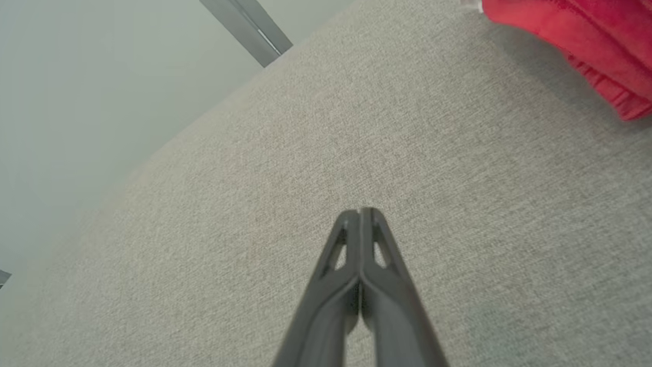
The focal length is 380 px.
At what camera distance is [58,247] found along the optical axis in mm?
477

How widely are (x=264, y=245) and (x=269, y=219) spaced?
0.058 feet

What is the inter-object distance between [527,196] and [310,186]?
12.1 centimetres

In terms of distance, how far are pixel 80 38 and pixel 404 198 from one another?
657mm

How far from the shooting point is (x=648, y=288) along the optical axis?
0.112 meters

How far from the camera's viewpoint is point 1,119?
2.281 ft

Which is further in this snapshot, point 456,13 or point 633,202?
point 456,13

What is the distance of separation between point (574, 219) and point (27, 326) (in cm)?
50.0

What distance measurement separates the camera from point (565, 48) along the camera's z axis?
4.90 inches

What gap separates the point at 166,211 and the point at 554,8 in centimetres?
30.9

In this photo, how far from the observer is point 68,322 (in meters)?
0.336

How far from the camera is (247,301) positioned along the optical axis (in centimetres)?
21.1

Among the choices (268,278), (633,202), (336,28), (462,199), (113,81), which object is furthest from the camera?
(113,81)

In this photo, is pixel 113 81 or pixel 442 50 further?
pixel 113 81

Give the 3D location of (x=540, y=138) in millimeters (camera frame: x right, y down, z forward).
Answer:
(92, -20, 157)

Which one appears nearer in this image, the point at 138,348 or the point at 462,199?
the point at 462,199

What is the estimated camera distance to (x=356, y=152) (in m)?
0.219

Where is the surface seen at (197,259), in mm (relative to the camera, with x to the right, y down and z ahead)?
(-87, 52, 259)

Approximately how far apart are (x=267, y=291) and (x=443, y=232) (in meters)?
0.101

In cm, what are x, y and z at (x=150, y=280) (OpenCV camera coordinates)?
(-13.2, 7.3, 28.6)

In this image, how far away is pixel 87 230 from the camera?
438mm

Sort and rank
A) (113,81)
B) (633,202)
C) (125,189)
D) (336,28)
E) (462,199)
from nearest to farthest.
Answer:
(633,202)
(462,199)
(336,28)
(125,189)
(113,81)

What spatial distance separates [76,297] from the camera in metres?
0.353
